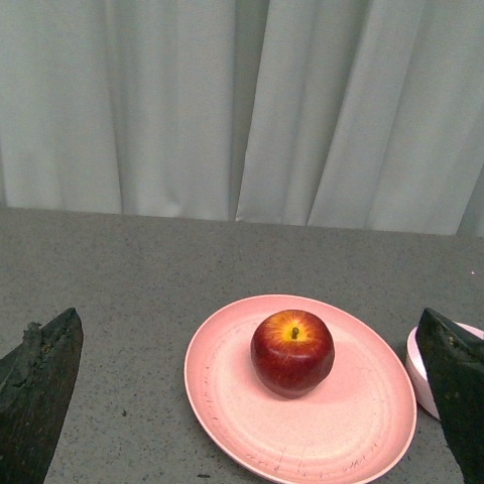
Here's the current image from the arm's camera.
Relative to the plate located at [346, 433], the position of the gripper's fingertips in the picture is higher.
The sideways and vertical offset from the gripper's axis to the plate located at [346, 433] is 11.9cm right and 27.0cm down.
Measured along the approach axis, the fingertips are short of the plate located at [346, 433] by 15.8cm.
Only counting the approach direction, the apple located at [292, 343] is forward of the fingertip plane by 20.1cm.
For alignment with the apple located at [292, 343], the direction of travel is right.
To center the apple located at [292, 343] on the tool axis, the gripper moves 6.9cm right and 19.7cm down.
